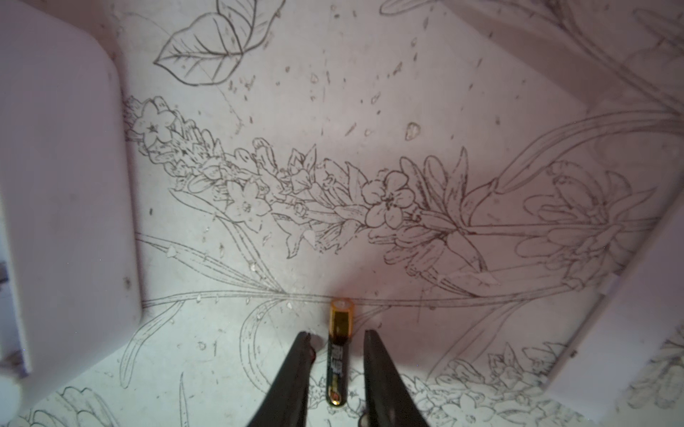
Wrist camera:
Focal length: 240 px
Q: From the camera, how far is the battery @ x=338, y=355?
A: Looks like 10.1 cm.
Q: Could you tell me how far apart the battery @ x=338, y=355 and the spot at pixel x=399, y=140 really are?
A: That's roughly 8.7 cm.
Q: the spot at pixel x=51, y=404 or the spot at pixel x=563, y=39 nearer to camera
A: The spot at pixel x=563, y=39 is in front.
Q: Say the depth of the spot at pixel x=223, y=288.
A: 11.5 cm or so.
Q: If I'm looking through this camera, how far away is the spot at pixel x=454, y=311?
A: 10.0 cm, roughly.
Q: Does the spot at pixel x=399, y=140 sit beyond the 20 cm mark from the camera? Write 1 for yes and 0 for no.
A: 0
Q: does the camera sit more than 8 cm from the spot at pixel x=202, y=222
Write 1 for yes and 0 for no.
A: 1
